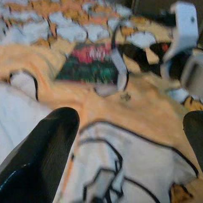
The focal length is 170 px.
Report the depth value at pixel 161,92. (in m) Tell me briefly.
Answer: It's roughly 0.354 meters from the lens.
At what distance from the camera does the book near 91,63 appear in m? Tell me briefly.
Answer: It's roughly 0.431 meters from the lens.
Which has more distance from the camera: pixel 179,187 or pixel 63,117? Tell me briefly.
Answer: Pixel 179,187, by depth.
